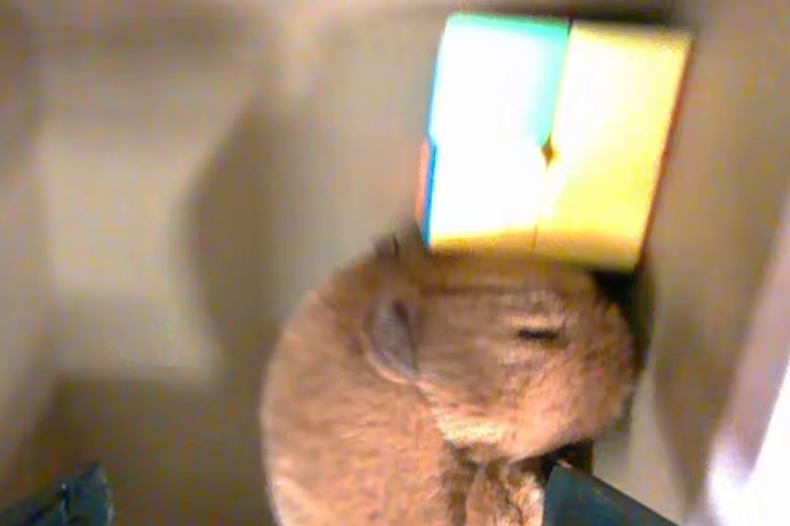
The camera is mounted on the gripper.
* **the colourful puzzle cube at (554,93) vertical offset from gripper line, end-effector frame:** Up 6.3 centimeters.
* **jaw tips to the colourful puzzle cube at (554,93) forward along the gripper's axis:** 5.2 centimeters.
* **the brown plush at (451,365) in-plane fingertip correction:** Right 2.5 centimeters / up 1.0 centimeters.
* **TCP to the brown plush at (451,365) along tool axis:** 2.6 centimeters.
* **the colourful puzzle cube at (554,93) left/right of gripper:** Right.
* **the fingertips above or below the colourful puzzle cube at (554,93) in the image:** Below.
